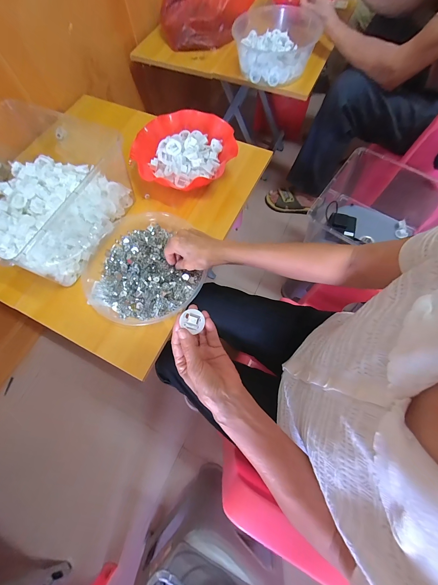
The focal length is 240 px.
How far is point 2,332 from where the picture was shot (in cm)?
85.4

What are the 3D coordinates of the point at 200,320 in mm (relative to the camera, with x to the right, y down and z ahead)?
(-24, 37, 328)

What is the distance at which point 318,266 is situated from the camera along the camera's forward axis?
38.2 cm

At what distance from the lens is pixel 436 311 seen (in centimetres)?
20.1

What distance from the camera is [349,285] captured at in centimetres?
39.2

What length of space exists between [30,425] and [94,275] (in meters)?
0.86

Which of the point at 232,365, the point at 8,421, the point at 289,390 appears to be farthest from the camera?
the point at 8,421

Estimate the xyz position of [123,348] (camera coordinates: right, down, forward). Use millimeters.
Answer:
(-173, 101, 445)

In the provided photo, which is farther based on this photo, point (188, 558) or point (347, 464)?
point (188, 558)

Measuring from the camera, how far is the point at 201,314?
1.074 feet

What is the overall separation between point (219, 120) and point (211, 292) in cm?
39.3

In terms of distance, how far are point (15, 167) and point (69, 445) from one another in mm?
995

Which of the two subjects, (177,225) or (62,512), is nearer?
(177,225)

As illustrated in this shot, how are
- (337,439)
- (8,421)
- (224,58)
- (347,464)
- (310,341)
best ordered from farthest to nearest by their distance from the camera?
(8,421) > (224,58) > (310,341) > (337,439) > (347,464)

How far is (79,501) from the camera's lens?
86.7cm

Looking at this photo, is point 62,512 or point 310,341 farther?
point 62,512

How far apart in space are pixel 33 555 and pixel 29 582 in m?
0.13

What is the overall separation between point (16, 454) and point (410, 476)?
1.22m

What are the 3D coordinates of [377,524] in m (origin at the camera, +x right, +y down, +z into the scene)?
(0.122, 0.178, 0.189)

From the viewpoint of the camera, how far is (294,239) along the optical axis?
110.0 cm

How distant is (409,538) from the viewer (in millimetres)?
153

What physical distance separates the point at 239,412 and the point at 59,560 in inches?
36.83

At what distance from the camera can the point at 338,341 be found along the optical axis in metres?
0.33
